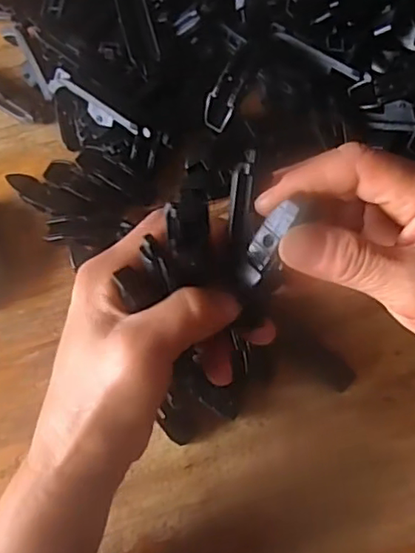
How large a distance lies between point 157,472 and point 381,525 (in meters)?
0.12

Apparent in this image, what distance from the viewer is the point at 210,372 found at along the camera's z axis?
0.26 m

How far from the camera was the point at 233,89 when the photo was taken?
33.7 centimetres

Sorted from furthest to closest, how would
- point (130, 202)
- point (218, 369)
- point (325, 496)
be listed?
point (130, 202)
point (325, 496)
point (218, 369)

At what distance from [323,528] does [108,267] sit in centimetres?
17.4

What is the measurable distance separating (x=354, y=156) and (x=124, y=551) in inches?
8.85

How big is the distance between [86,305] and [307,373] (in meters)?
0.14

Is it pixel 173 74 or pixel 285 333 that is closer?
pixel 285 333

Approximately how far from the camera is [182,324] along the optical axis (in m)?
0.22

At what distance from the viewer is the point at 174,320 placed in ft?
0.71

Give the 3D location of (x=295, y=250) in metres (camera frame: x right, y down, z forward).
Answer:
(0.035, -0.010, 0.221)

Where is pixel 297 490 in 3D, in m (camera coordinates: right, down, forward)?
(0.047, 0.111, 0.296)

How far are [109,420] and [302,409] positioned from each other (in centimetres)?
12.7

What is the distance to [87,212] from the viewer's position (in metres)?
0.34

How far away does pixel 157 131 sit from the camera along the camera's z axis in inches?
13.81

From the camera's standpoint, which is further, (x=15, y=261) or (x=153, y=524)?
(x=15, y=261)

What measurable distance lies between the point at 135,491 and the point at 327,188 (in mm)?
191

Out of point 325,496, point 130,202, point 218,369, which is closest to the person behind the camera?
point 218,369

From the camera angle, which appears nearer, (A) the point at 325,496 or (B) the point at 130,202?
(A) the point at 325,496

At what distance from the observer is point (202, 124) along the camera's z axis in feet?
1.15

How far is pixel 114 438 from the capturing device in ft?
0.74

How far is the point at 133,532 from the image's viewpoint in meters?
0.30

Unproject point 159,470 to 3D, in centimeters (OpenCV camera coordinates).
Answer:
(-2.5, 10.3, 30.8)
